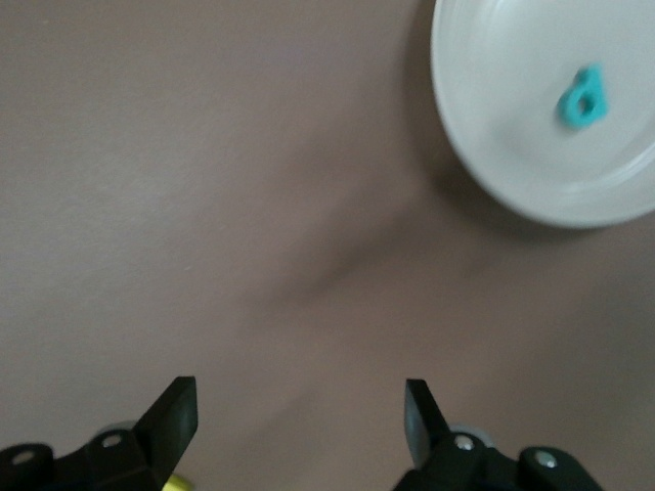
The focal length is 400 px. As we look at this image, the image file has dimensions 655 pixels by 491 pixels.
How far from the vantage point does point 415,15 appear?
0.221 metres

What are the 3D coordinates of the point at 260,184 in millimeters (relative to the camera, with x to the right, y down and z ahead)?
(-41, -37, 236)

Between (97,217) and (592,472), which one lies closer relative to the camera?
(97,217)

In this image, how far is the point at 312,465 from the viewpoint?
0.282 meters

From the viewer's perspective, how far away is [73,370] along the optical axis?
253mm

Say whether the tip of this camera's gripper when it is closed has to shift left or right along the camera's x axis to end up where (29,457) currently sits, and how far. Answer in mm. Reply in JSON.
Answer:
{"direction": "left", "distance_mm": 66}

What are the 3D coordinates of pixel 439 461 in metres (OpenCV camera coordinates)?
(0.028, 0.054, 0.099)

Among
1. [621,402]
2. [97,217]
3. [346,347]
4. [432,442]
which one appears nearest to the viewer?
[432,442]

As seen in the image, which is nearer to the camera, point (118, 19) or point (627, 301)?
point (118, 19)

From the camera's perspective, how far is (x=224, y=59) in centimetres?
21.9

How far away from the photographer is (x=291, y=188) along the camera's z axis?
23.7 cm

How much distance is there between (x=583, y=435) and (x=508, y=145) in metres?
0.227

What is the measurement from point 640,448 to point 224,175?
36.3 centimetres

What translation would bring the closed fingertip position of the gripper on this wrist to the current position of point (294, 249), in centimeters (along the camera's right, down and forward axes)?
(-1.1, -5.9, 8.2)

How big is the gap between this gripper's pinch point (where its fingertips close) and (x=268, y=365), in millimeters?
104

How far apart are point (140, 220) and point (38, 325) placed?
95mm

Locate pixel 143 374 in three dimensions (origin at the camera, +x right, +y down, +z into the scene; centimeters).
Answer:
(-12.2, 8.4, 25.7)

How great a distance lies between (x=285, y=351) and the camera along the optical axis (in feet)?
0.855

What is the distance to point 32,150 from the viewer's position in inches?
8.75

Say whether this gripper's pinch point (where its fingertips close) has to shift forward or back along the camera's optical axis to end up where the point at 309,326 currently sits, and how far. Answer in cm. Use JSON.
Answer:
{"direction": "forward", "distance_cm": 9.4}

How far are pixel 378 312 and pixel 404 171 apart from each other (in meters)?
0.092

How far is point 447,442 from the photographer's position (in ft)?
0.354

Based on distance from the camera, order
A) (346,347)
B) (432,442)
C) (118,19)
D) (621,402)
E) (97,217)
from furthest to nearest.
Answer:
(621,402)
(346,347)
(97,217)
(118,19)
(432,442)

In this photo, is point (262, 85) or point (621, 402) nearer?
point (262, 85)

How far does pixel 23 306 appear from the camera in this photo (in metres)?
0.241

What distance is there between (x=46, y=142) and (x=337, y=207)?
17.0 cm

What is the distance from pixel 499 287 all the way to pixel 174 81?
0.236m
